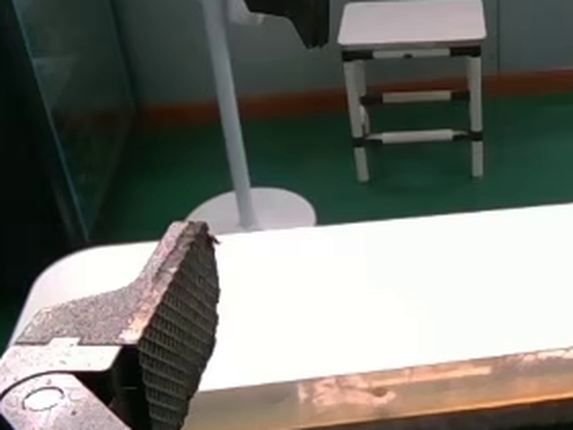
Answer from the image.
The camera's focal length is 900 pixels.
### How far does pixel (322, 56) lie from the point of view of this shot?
Roughly 267 centimeters.

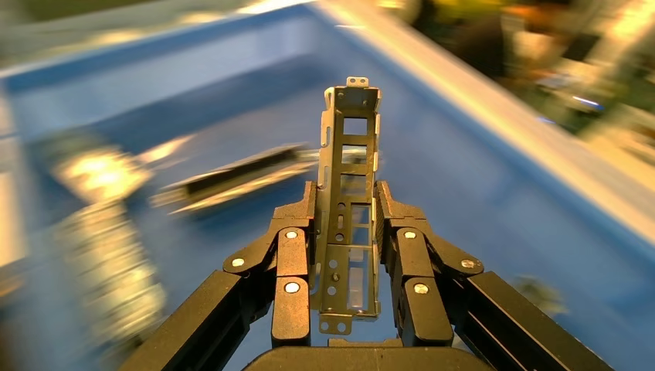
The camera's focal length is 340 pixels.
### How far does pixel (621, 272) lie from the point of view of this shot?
Roughly 27 centimeters.

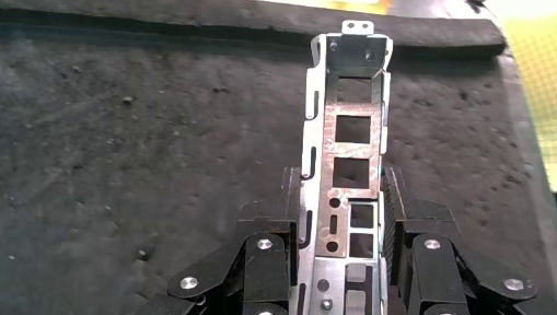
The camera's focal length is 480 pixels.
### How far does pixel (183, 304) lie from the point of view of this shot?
Roughly 10 centimeters.

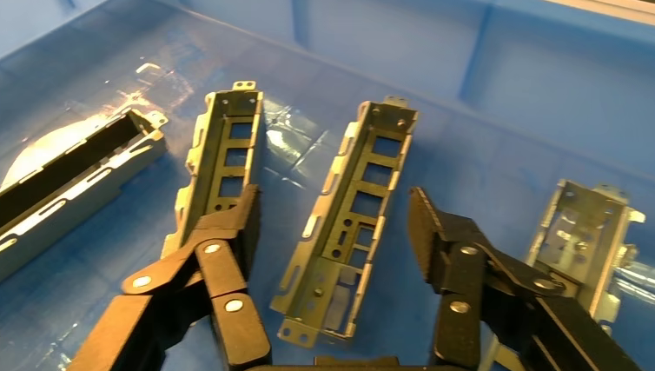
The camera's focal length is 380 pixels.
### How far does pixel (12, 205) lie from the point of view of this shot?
Roughly 20 centimeters.

